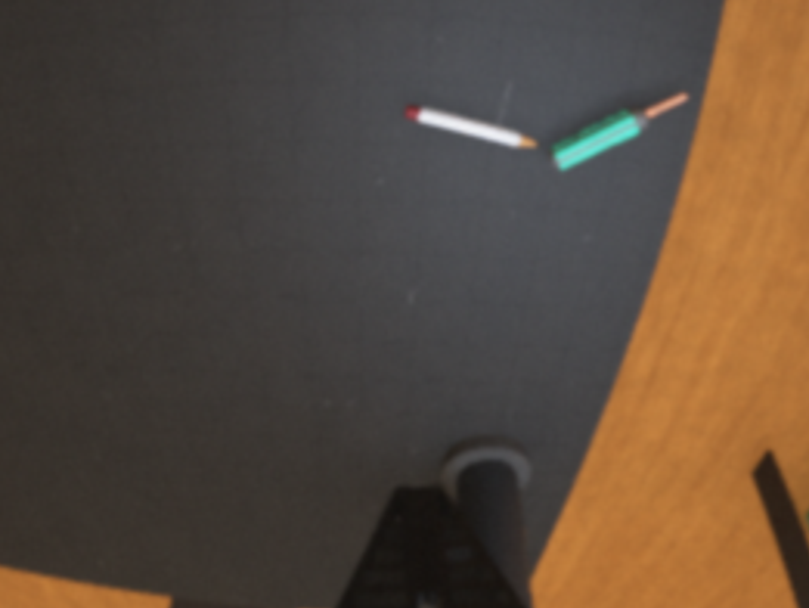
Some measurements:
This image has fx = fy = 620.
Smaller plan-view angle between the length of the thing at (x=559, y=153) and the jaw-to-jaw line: 34°
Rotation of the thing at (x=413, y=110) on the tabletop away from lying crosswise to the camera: 14°
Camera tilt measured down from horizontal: 52°
